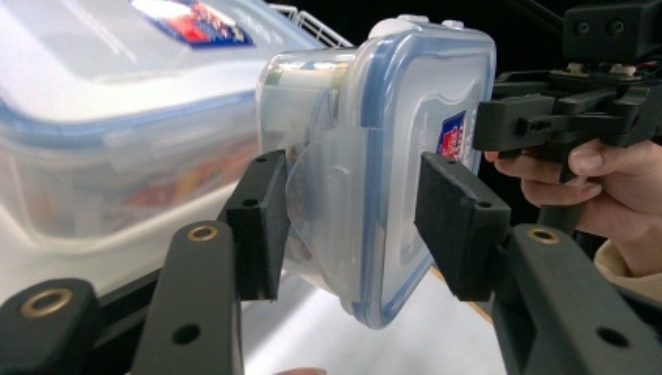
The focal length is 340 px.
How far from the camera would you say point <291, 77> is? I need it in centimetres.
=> approximately 11.9 cm
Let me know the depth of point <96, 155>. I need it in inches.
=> approximately 4.2 in
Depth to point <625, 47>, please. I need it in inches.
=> approximately 7.7 in
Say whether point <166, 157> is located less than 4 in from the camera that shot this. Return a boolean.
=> false
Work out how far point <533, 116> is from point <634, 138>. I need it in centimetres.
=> approximately 5.5 cm
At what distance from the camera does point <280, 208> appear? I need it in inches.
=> approximately 4.0 in
